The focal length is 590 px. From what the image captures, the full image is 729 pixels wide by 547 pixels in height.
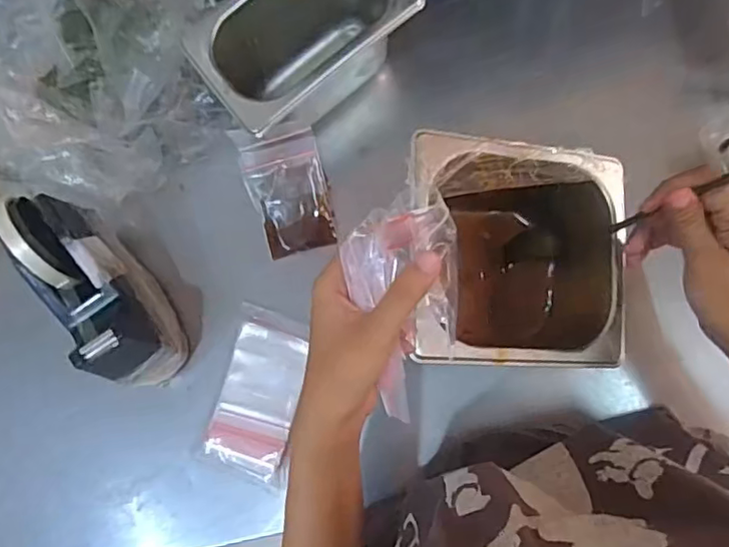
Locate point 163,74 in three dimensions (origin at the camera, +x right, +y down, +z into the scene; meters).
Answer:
(-0.179, -0.173, 0.567)

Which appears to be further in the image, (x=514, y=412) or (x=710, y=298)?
(x=514, y=412)

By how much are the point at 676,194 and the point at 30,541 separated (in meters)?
0.666

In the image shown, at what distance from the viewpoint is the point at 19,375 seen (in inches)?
24.98

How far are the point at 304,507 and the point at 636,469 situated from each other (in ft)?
0.661

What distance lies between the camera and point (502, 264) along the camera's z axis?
1.692ft

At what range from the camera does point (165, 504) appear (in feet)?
1.832

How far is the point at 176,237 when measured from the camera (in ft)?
1.983

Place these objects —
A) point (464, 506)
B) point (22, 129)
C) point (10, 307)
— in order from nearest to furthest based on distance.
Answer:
point (464, 506) → point (22, 129) → point (10, 307)

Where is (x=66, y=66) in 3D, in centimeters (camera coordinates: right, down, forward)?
(-29.3, -19.8, 62.7)

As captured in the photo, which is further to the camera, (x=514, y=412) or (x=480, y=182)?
(x=514, y=412)

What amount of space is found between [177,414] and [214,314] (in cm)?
10.4

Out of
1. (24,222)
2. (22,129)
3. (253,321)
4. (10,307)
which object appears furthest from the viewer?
(10,307)

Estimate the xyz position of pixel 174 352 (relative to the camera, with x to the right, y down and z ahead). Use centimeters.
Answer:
(-17.1, 7.4, 53.4)

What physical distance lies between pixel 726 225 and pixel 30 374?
654mm

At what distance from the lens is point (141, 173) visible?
0.561 meters

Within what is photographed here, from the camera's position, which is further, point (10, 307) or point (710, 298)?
point (10, 307)

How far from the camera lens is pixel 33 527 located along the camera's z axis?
593mm

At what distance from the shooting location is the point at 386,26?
50.9 cm

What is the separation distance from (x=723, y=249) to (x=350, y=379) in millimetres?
250

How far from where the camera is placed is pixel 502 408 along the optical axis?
0.523 m

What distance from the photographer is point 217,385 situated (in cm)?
55.8

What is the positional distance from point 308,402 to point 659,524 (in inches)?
7.87
